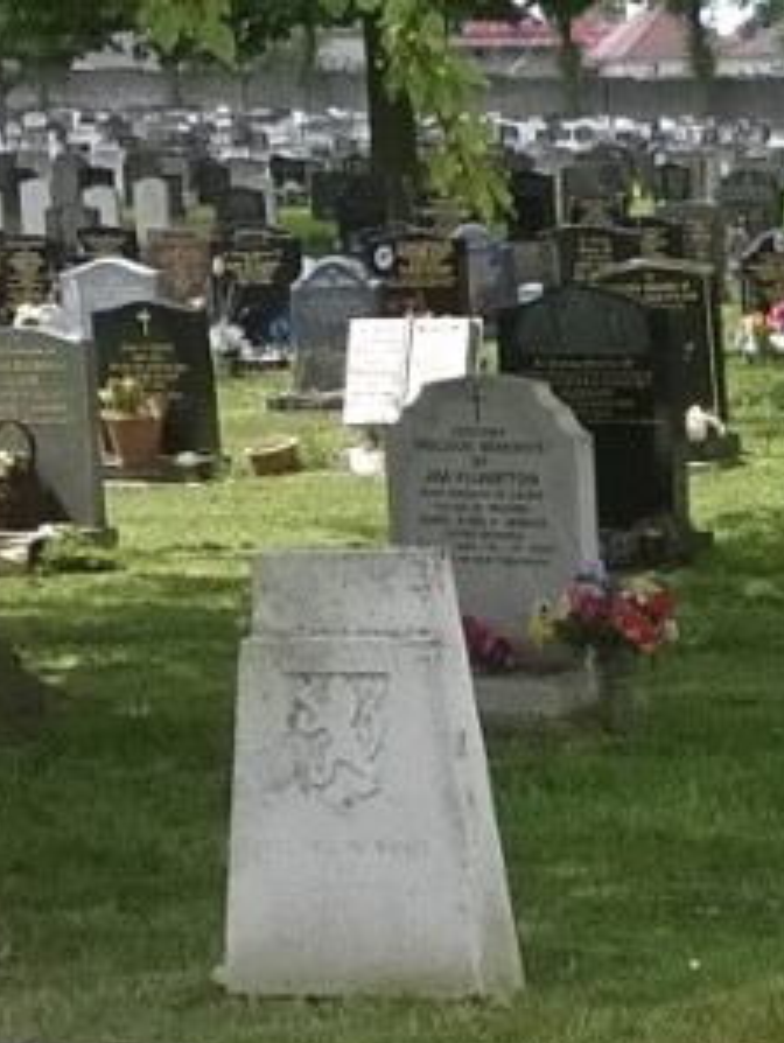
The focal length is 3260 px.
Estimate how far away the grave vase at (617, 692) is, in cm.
1128.1
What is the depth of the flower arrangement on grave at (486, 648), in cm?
1142.2
